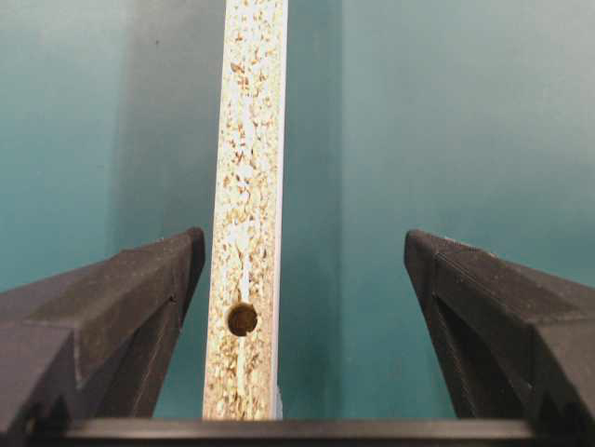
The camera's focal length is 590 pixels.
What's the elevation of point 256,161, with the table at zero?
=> roughly 0.051 m
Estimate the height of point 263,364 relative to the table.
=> roughly 0.052 m
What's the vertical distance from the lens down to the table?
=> roughly 0.187 m
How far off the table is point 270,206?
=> roughly 0.051 m
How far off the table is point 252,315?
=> roughly 0.045 m
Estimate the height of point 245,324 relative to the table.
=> roughly 0.043 m
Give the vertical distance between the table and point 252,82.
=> roughly 0.050 m
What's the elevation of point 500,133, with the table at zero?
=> roughly 0.000 m
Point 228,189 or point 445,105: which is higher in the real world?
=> point 228,189
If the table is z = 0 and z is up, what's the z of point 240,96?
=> roughly 0.051 m
